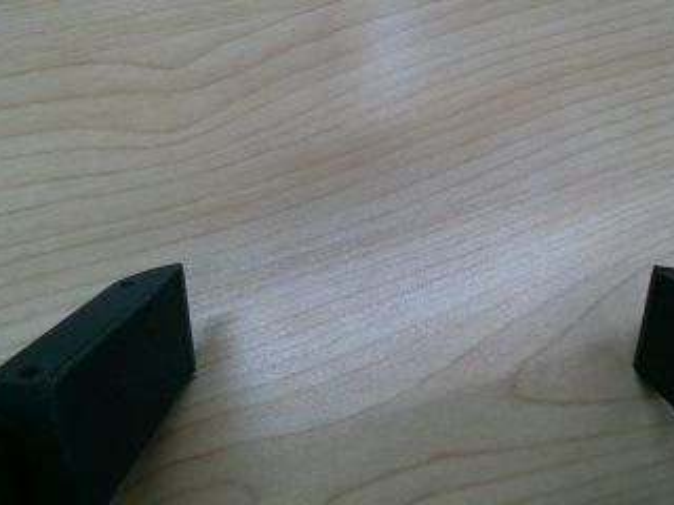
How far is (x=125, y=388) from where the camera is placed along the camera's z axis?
70mm

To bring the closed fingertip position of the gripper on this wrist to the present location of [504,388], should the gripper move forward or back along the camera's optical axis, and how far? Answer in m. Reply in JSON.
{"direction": "back", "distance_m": 0.021}

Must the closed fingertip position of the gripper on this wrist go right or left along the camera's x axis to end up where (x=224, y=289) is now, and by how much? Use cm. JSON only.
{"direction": "left", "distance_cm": 4.4}

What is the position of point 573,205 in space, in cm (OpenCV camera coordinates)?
(5.9, -1.2, 10.9)

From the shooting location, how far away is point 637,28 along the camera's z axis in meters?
0.14

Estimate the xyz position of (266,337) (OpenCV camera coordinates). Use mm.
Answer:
(-15, 18, 100)

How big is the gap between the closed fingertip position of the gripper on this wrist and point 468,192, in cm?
2.7

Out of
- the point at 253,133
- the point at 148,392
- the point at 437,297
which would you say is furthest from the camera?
the point at 253,133

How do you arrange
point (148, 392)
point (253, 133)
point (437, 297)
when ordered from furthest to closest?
point (253, 133) → point (437, 297) → point (148, 392)

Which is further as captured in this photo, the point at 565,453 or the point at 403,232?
the point at 403,232

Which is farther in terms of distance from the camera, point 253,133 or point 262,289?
point 253,133

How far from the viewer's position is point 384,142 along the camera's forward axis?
0.400 feet

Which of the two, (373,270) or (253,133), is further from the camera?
(253,133)

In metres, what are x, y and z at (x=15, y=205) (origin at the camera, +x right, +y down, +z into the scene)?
(-0.081, -0.012, 0.121)

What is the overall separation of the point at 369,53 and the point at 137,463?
4.78 inches

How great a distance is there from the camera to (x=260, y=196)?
117 mm

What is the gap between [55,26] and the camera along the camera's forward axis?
15.1 centimetres

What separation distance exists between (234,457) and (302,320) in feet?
0.10

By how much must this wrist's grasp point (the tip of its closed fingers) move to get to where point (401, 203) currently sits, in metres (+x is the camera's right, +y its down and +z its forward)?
(-0.002, -0.020, 0.001)

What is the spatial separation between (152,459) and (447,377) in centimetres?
6.0

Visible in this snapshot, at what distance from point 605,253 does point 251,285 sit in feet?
0.27

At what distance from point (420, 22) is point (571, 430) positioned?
0.405 ft

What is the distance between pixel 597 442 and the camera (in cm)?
8.5

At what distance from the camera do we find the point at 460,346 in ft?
0.32

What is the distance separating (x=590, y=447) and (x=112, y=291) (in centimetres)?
9.2

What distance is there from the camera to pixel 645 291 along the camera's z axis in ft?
0.32

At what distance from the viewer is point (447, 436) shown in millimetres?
88
